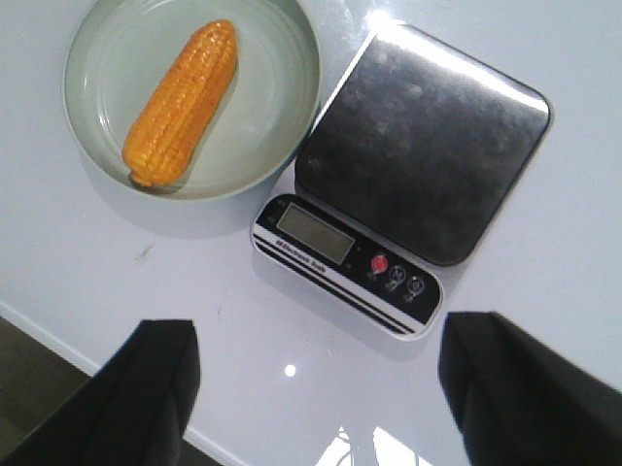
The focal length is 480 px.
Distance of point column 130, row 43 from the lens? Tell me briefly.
Maybe 38.4 cm.
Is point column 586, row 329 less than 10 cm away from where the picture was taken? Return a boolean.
False
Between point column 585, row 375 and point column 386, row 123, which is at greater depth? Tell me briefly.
Point column 386, row 123, by depth.
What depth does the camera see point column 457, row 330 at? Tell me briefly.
Around 10.6 cm.
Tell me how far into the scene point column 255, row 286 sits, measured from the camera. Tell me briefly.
Maybe 36.3 cm.
